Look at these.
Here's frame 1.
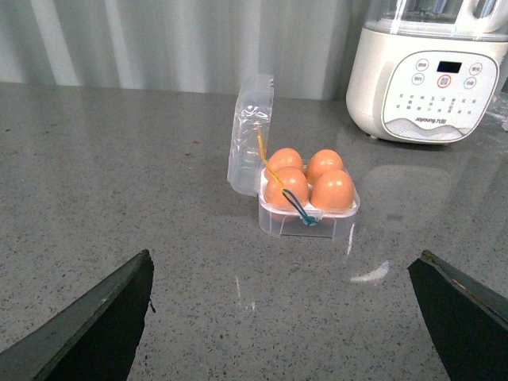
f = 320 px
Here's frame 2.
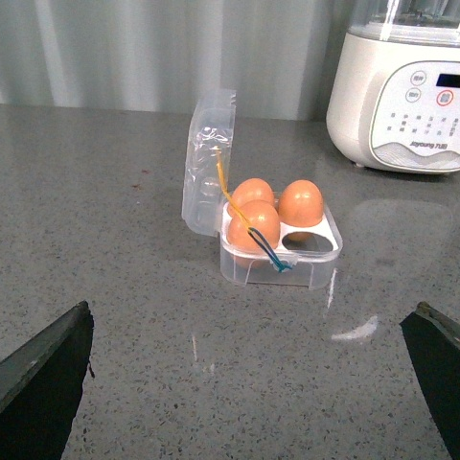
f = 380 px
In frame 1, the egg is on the right.
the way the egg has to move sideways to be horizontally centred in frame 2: left.
